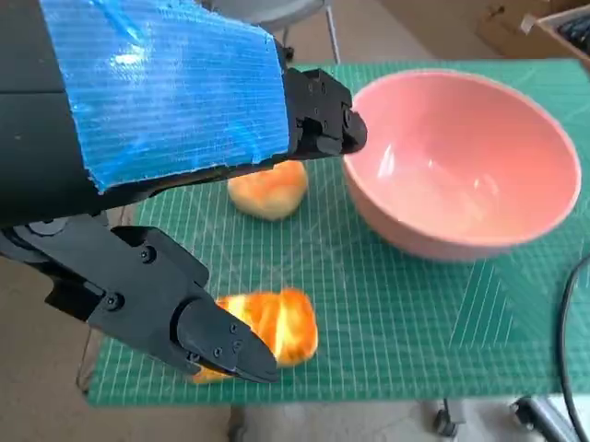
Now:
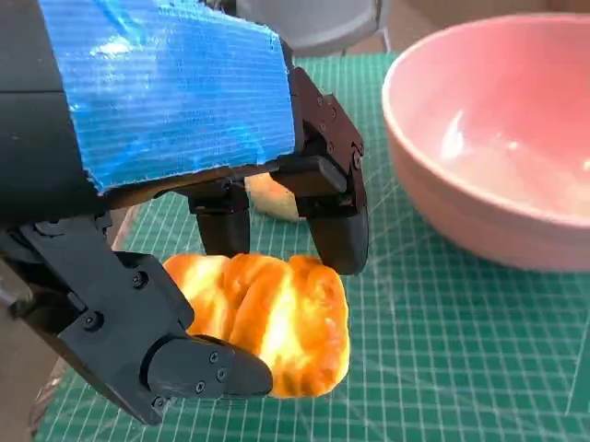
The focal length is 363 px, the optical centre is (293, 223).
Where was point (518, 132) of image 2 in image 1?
[433, 151]
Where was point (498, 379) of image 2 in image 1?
[411, 329]
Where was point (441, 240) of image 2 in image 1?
[377, 235]
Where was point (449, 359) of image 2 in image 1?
[381, 318]
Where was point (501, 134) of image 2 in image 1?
[422, 155]
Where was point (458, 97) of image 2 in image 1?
[393, 125]
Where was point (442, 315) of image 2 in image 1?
[377, 288]
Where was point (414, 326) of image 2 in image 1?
[359, 297]
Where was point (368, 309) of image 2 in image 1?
[327, 287]
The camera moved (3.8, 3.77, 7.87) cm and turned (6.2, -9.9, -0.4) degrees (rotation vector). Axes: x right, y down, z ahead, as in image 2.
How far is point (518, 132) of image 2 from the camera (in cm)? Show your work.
Match in image 1: (433, 151)
Lens distortion: small
Corrected for the turn = (433, 151) rotated by (-6.2, 9.9, 0.4) degrees = (508, 188)
Disparity in y = 188 - 132 = 56 px
Pixels from centre = 188 - 223 = -35 px
Depth = (focal length · move down - pixels from centre · move ahead) / disparity = (363 · 3.77 - (-35) · 7.87) / 56 = (1368.51 - (-275.45)) / 56 = 1643.96 / 56 = 29.4 cm
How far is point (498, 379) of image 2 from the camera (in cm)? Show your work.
Match in image 1: (411, 329)
Lens distortion: small
Corrected for the turn = (411, 329) rotated by (-6.2, 9.9, 0.4) degrees = (491, 385)
Disparity in x = 491 - 498 = -7 px, too small to triangulate
Estimated depth ≈ 19.7 cm
